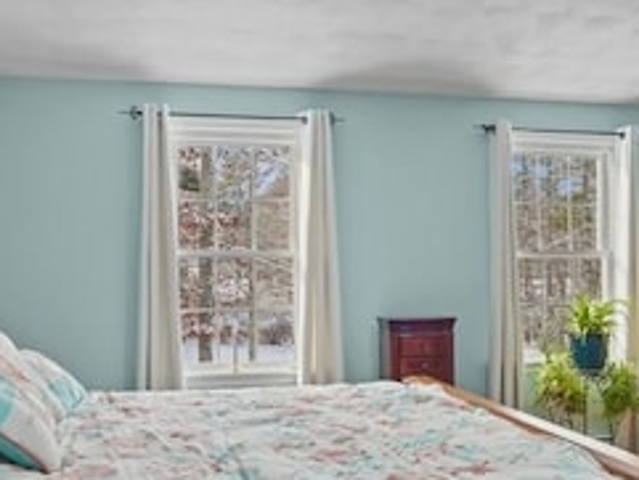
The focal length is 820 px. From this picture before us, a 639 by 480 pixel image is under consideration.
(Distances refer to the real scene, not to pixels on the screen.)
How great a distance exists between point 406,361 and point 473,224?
100 centimetres

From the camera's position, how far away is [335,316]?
459cm

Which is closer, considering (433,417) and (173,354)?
(433,417)

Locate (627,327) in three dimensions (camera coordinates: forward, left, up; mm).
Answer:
(4973, -1938, -553)

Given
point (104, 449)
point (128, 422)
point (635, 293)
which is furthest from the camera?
point (635, 293)

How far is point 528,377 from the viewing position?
5005 millimetres

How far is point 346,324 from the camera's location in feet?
15.6

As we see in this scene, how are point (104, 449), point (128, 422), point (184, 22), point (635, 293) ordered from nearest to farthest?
1. point (104, 449)
2. point (128, 422)
3. point (184, 22)
4. point (635, 293)

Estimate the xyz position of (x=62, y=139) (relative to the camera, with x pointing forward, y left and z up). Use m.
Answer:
(4.61, 1.39, 0.54)

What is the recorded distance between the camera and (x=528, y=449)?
1949 mm

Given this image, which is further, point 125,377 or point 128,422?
point 125,377

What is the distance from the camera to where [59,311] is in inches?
179

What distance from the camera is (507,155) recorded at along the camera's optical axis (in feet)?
16.1

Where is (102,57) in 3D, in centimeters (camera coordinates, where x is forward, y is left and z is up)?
(440, 111, 94)

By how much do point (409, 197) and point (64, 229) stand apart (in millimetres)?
1955

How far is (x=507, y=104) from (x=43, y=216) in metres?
2.79

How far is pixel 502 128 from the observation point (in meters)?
4.91

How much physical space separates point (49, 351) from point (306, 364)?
1392 mm

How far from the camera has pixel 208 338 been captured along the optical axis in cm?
479

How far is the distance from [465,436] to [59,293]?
2.99 metres

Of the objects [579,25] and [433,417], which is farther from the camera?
[579,25]

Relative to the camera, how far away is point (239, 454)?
6.64ft

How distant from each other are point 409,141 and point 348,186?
47 centimetres
